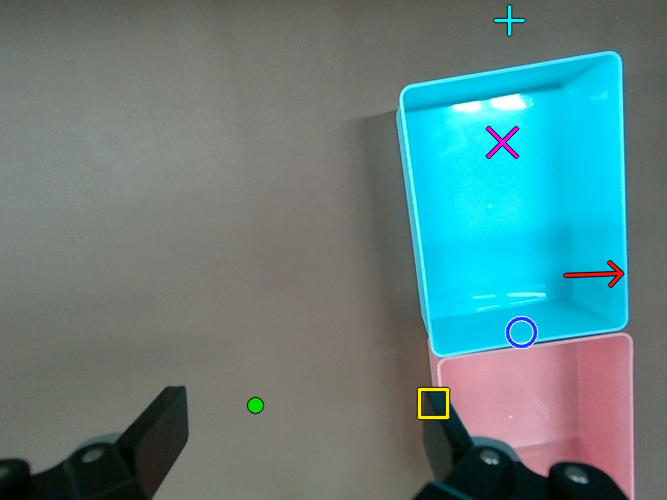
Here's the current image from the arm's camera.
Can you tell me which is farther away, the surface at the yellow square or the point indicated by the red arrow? point indicated by the red arrow
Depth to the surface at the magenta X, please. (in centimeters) 53.0
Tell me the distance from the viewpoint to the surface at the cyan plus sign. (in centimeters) 50.1
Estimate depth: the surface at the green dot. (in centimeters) 60.2
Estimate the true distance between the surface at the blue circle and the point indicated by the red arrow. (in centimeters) 13.0
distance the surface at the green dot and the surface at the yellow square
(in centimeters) 52.4
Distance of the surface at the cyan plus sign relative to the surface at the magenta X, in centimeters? 14.9
